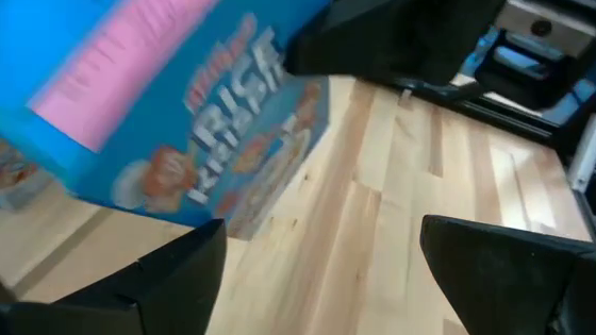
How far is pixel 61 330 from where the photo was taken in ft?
0.136

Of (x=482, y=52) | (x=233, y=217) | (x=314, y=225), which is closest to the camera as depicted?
(x=233, y=217)

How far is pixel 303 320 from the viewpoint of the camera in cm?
32.4

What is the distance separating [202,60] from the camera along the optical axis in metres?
0.064

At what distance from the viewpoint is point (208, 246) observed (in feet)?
0.292

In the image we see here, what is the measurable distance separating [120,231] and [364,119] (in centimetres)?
42.1

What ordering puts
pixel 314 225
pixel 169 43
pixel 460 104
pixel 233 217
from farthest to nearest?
pixel 460 104
pixel 314 225
pixel 233 217
pixel 169 43

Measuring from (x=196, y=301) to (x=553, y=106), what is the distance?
0.500 feet

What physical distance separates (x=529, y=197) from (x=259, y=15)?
0.631 meters

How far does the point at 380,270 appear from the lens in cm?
38.8

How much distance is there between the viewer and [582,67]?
13.0cm

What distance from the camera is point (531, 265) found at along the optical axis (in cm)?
6.6

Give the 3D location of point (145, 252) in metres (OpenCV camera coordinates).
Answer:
(-0.149, 0.083, 0.330)

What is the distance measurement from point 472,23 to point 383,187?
378 millimetres

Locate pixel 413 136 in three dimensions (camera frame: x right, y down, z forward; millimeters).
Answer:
(201, -54, 607)

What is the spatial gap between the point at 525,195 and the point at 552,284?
60.3cm

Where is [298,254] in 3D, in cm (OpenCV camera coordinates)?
(0.0, 9.5, 37.5)

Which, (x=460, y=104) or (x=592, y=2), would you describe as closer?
(x=592, y=2)

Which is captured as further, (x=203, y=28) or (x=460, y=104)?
(x=460, y=104)

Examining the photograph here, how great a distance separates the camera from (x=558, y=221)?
537 mm

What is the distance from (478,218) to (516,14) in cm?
42.8

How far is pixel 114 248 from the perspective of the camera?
12.79 inches

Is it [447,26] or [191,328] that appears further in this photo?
[447,26]
